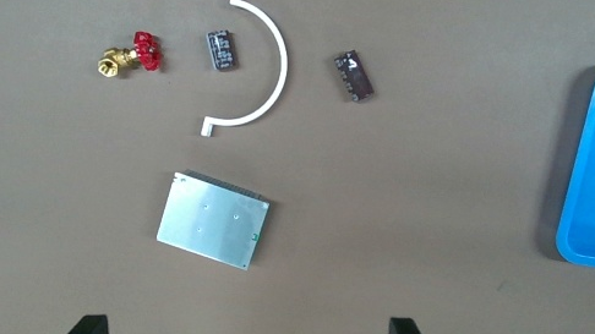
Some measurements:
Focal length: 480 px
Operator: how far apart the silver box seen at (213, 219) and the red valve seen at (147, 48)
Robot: About 23.6 cm
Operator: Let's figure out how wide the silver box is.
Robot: About 13.0 cm
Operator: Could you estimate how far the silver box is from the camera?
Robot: About 63.1 cm
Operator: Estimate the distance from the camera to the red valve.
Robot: About 59.5 cm
